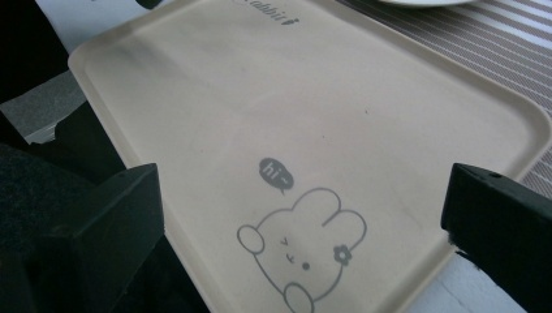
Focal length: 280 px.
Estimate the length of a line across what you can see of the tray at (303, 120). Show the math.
True size: about 30.0 cm
Opposite edges: (121, 155), (539, 155)
Apparent size = 539 - 121 = 418 px
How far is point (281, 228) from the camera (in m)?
0.189
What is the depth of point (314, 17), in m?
0.315
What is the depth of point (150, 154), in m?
0.231
